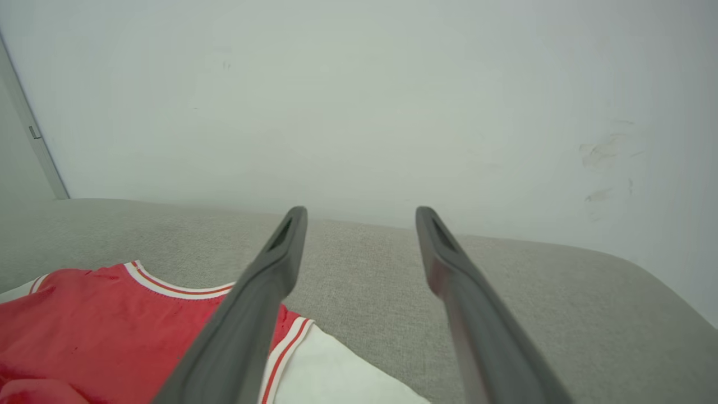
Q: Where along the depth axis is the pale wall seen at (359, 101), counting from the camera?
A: 0.536 m
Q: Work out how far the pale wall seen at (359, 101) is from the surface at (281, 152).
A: 0.207 m
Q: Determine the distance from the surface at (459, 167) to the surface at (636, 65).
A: 0.327 m
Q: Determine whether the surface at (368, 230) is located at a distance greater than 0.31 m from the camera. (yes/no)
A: yes
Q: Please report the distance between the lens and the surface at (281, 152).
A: 0.611 m
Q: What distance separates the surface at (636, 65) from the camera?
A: 0.422 m
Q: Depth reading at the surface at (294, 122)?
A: 0.578 m
